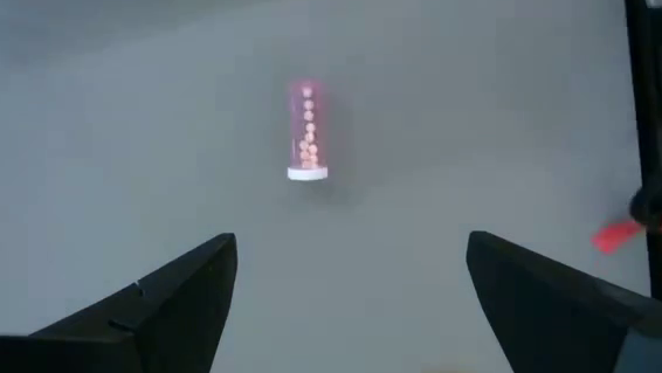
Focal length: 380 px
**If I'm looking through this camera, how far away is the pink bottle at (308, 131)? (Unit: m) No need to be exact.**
0.25 m

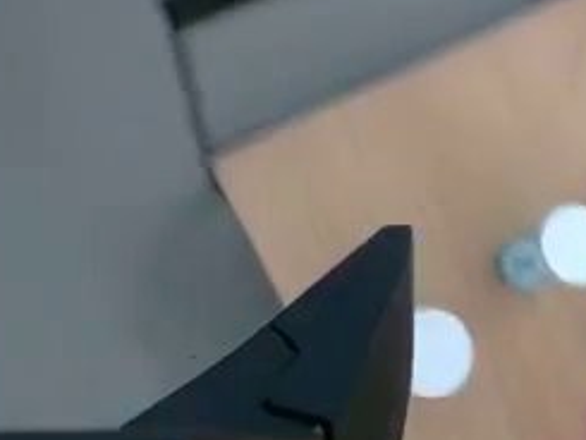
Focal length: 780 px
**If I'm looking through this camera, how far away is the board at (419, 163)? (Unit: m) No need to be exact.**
0.31 m

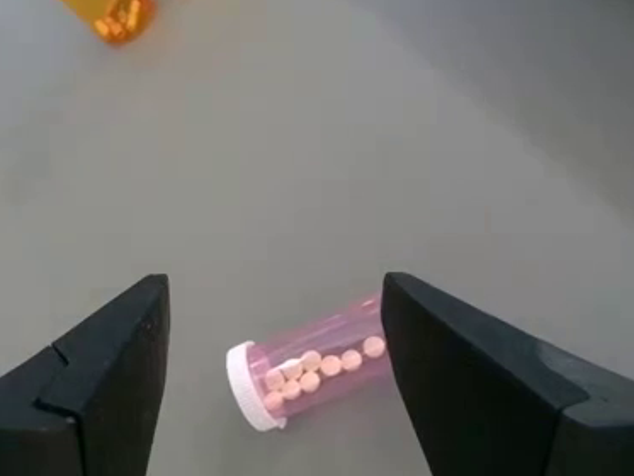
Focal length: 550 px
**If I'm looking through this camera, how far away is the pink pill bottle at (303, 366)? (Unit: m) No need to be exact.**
0.17 m

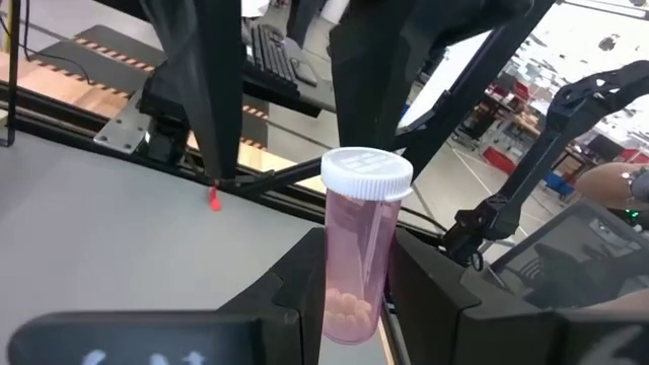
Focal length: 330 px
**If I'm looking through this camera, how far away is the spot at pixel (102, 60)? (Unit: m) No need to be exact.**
2.08 m

